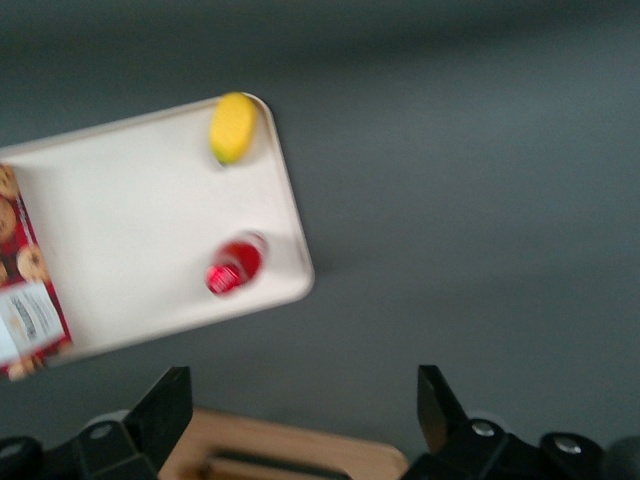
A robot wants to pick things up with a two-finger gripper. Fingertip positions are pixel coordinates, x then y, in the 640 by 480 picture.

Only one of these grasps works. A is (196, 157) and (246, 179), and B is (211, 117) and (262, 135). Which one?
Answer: B

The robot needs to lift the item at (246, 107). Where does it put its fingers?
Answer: [[207, 126], [262, 138]]

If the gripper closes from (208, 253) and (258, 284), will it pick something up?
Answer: Yes

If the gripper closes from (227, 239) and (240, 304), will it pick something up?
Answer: Yes

